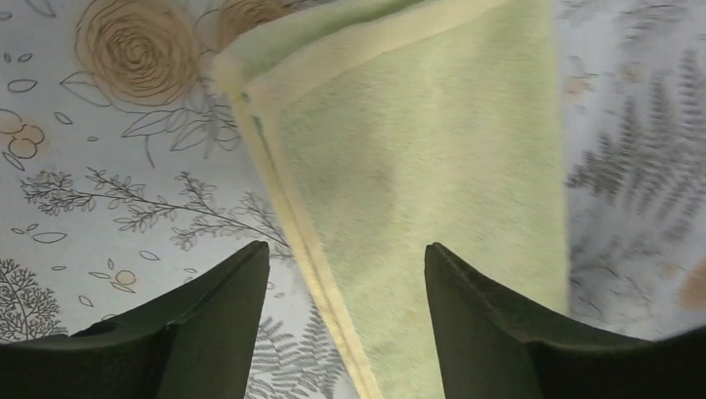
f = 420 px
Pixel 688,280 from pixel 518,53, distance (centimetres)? About 22.8 cm
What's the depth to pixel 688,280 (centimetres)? About 28.7 cm
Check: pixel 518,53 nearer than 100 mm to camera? No
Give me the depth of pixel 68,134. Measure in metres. About 0.149 m
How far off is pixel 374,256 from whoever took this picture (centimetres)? About 19.6 cm
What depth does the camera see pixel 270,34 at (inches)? About 5.9 in
